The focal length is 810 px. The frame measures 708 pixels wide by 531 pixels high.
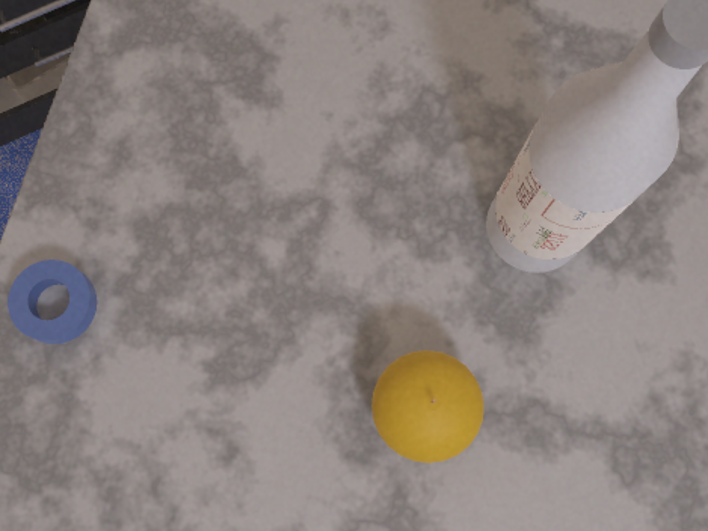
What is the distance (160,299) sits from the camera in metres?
0.627

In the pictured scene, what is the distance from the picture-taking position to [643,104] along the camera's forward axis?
0.402m

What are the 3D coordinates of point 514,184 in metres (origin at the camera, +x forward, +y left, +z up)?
(0.544, -0.106, 0.053)

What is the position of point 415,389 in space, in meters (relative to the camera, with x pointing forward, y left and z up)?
(0.542, -0.041, -0.083)

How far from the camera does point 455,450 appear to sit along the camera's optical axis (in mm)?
550

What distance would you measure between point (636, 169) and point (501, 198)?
0.147 metres

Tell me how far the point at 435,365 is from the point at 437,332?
2.93 inches

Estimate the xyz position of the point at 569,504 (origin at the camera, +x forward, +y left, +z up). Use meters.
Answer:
(0.594, -0.157, -0.175)

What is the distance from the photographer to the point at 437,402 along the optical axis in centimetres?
53.9

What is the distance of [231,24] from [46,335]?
299 millimetres

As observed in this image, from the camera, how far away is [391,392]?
1.801 ft

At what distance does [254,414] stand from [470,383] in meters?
0.166

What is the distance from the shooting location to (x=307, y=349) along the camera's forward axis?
61.9 cm

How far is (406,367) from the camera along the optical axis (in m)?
0.555

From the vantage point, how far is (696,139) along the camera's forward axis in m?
0.666

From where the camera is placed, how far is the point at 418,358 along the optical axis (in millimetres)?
559
